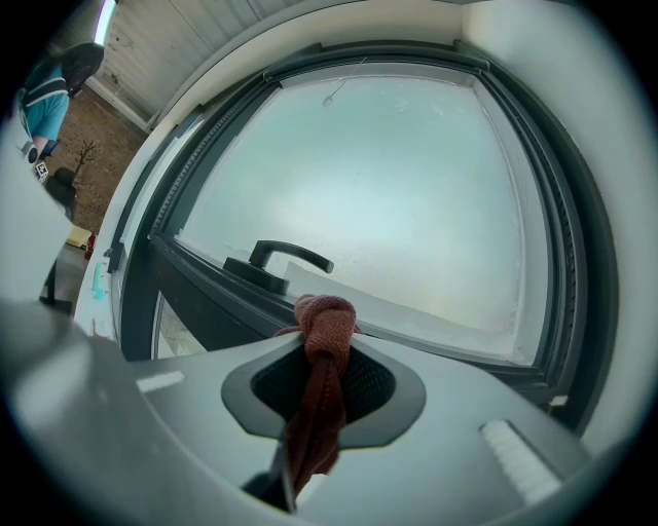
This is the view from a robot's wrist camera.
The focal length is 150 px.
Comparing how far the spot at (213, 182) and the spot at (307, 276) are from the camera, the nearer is the spot at (307, 276).
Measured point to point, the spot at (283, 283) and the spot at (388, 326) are 137 mm apart.
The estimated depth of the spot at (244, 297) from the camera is 162 mm.
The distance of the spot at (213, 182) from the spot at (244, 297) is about 426 mm.
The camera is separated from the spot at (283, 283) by 187 mm.
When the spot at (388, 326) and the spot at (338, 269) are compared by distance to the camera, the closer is the spot at (388, 326).
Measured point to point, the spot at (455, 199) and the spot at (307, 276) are 245 mm apart.
